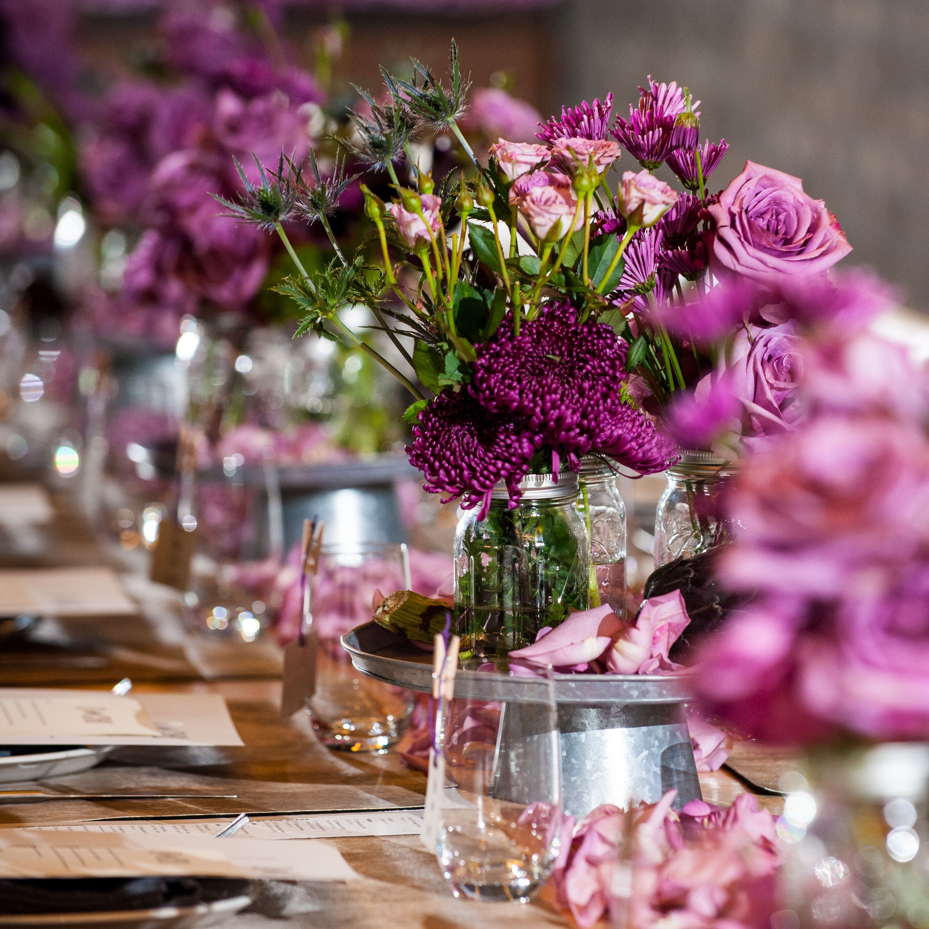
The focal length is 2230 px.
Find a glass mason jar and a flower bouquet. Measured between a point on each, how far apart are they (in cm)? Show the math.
Glass mason jar: pixel (521, 567), depth ~ 134.3 cm
Flower bouquet: pixel (533, 309), depth ~ 131.7 cm
Difference in the image plane ~ 15.4 cm
Depth difference = 134.3 - 131.7 = 2.6 cm
Straight-line distance = sqrt(difference in the image plane**2 + depth difference**2) = sqrt(15.4**2 + 2.6**2) = 15.6 cm
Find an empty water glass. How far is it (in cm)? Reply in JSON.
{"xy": [500, 782], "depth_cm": 121.3}
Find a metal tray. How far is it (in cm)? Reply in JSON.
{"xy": [505, 686], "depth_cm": 122.7}
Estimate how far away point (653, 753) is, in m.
1.309
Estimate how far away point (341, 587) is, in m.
1.552
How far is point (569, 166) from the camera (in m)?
1.299
